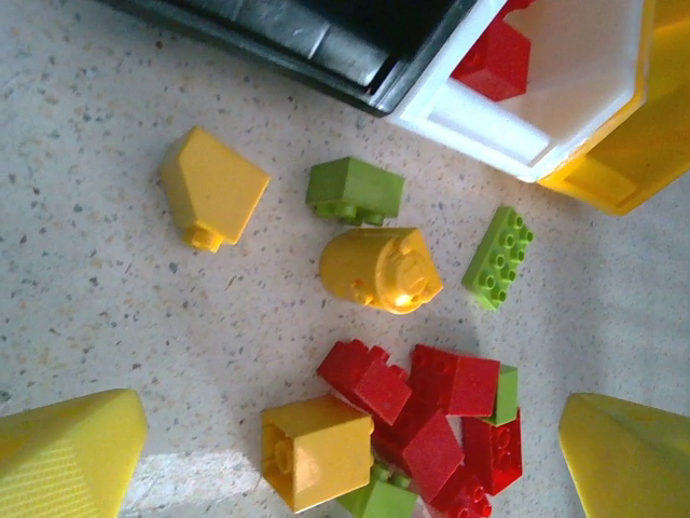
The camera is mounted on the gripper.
If the camera image were mistakenly flipped horizontally, would the yellow block at x=214, y=188 appear to the left or right of the gripper?
right

Working leftmost-first in the camera view, which should be grasped before the other, the green brick at x=492, y=272 or the yellow block at x=214, y=188?
the yellow block

If the picture were flipped upside down, would the green brick at x=492, y=272 be above the yellow block at x=214, y=188?
yes

A curtain is raised over the photo from its bottom edge. Which of the yellow block at x=214, y=188 or the green brick at x=492, y=272 gets covered first?
the green brick

